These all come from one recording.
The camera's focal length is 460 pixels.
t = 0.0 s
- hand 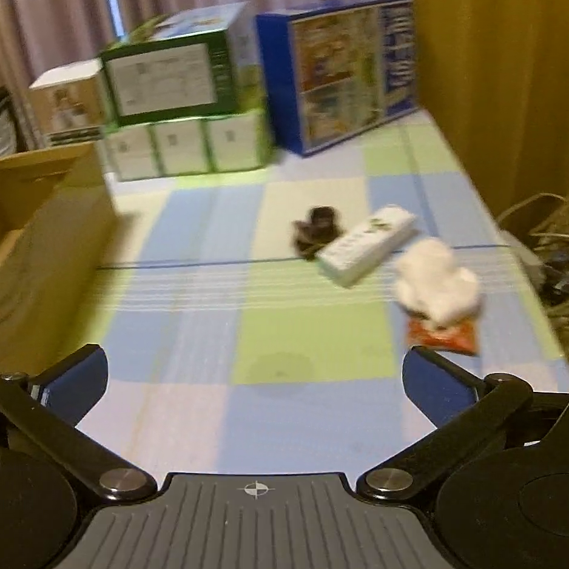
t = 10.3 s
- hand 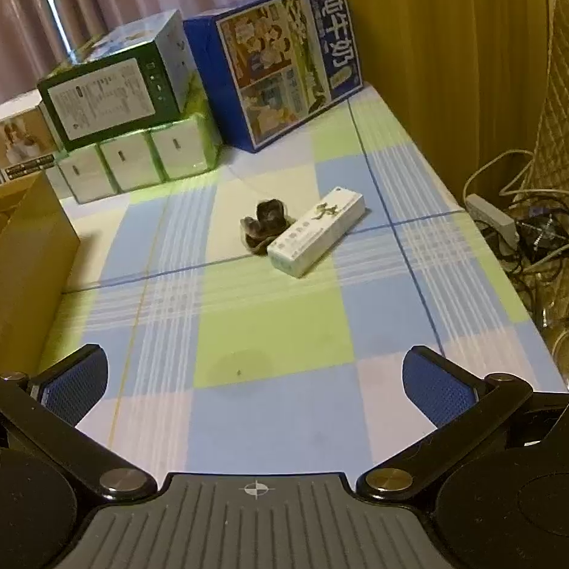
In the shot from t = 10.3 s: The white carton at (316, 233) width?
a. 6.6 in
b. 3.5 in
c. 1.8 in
c

